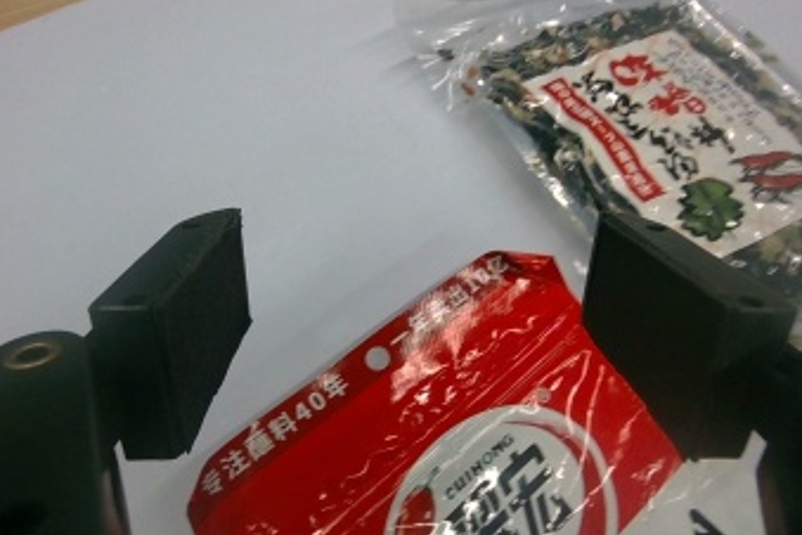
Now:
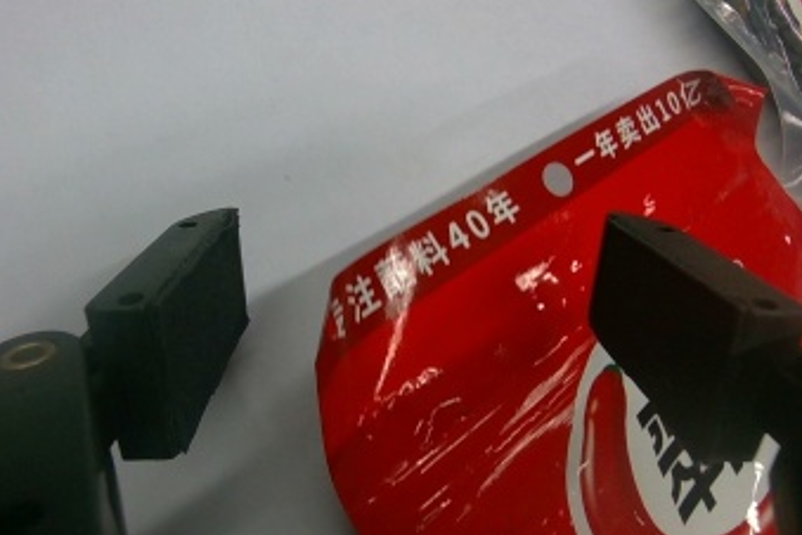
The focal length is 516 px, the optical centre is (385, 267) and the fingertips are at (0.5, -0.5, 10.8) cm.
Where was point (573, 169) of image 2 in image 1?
[390, 348]
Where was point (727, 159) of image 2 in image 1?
[527, 314]
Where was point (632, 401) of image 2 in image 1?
[442, 508]
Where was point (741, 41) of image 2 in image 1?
[562, 200]
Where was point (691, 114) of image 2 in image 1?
[498, 282]
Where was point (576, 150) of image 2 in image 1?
[392, 334]
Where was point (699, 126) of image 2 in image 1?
[504, 290]
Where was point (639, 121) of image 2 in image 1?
[449, 299]
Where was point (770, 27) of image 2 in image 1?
[581, 185]
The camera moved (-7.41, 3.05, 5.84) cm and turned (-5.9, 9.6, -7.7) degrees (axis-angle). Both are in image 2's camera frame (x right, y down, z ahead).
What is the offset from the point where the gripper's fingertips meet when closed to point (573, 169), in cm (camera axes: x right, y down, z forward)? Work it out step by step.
Same point in image 1: (390, 348)
Lens distortion: small
Without the rotation = (390, 348) rotated by (5.9, -9.6, 7.7) degrees = (296, 289)
Disparity in x = 296 − 573 = -277 px
Pixels from centre = 296 − 385 = -89 px
Depth = (focal length × move right − pixels from centre × move ahead) ÷ disparity = (516 × (-7.41) − (-89) × 5.84) ÷ (-277) = (-3823.56 − (-519.76)) ÷ (-277) = -3303.8 ÷ (-277) = 11.9 cm
Right of the camera = (x − centre x) × depth ÷ focal length = (573 − 385) × 11.9 ÷ 516 = 4.3 cm
Down from the camera = (y − centre y) × depth ÷ focal length = (169 − 267) × 11.9 ÷ 516 = -2.3 cm
Offset = (right, down, depth) − fingertips = (4.3, -2.3, 11.9) − (0.5, -0.5, 10.8) = (3.8, -1.8, 1.1) cm
Would closing now pinch that exact spot? no
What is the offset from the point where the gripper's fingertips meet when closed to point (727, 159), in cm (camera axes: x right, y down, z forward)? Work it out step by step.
Same point in image 1: (527, 314)
Lens distortion: small
Without the rotation = (527, 314) rotated by (5.9, -9.6, 7.7) degrees = (433, 272)
Disparity in x = 433 − 727 = -294 px
Pixels from centre = 433 − 385 = 48 px
Depth = (focal length × move right − pixels from centre × move ahead) ÷ disparity = (516 × (-7.41) − 48 × 5.84) ÷ (-294) = (-3823.56 − 280.32) ÷ (-294) = -4103.88 ÷ (-294) = 14.0 cm
Right of the camera = (x − centre x) × depth ÷ focal length = (727 − 385) × 14.0 ÷ 516 = 9.3 cm
Down from the camera = (y − centre y) × depth ÷ focal length = (159 − 267) × 14.0 ÷ 516 = -2.9 cm
Offset = (right, down, depth) − fingertips = (9.3, -2.9, 14.0) − (0.5, -0.5, 10.8) = (8.8, -2.4, 3.2) cm
Would closing now pinch that exact spot? no
